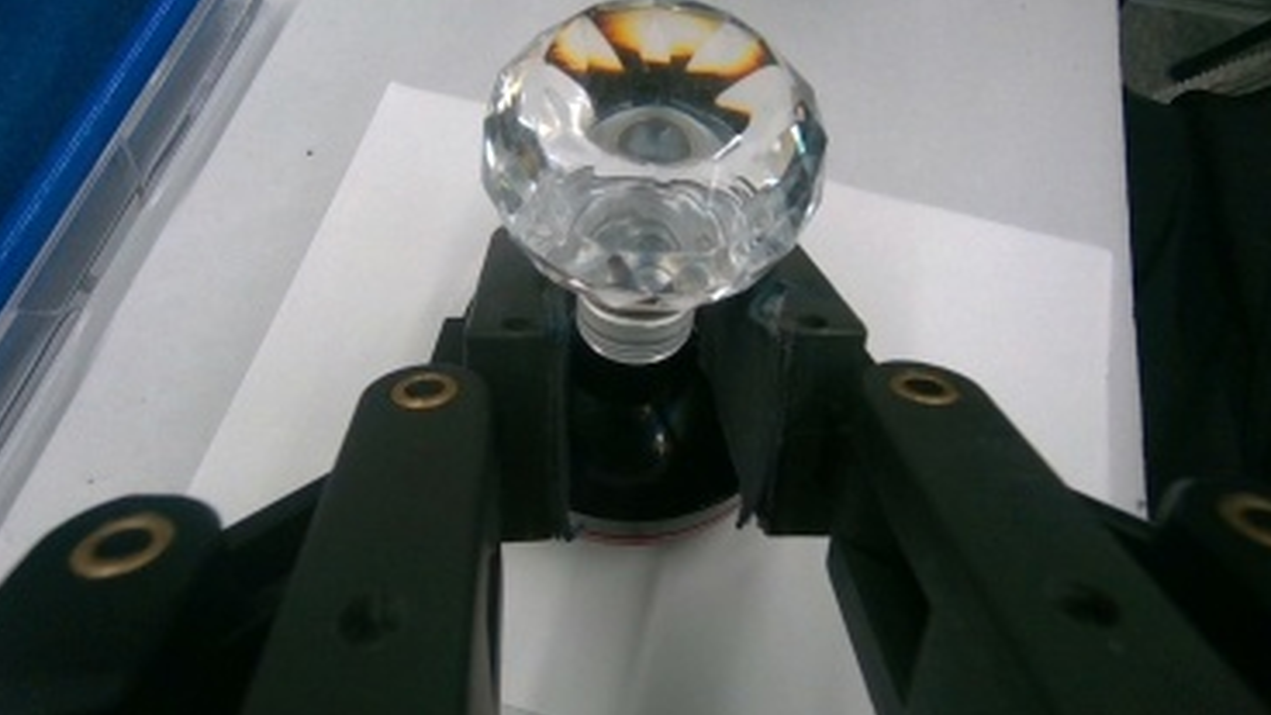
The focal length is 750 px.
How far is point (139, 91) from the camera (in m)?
0.14
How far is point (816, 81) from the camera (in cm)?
15.8
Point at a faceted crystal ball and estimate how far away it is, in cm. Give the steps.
Pixel: (654, 136)
Opposite edges: (543, 33), (755, 278)
Size in pixels = sqrt((755 - 543)**2 + (278 - 33)**2) = 324 px
Real size ~ 3.6 cm
Distance = focal length * real size / size in pixels = 750 * 3.6 / 324 = 8.3 cm
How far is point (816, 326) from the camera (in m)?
0.08
